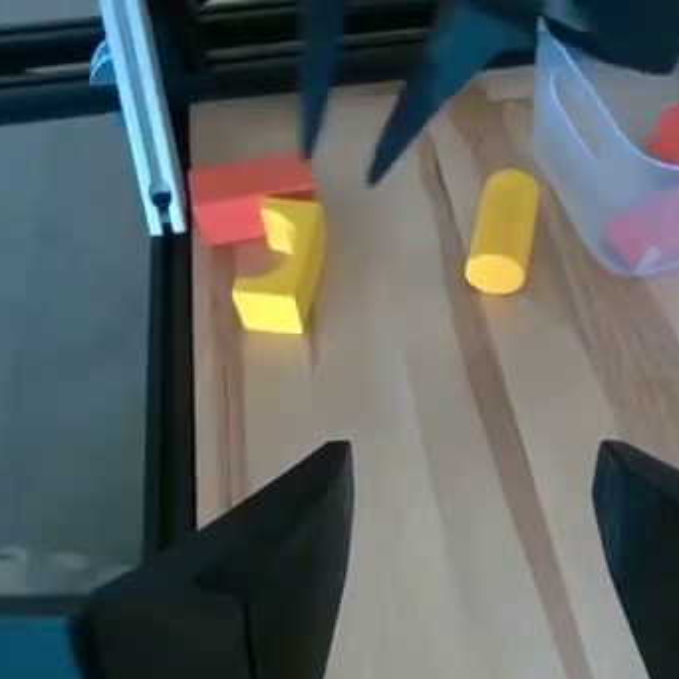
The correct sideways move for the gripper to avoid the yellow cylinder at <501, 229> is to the left.
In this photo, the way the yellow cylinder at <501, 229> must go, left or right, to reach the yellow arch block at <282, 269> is left.
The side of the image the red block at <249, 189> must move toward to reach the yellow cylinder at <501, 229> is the right.
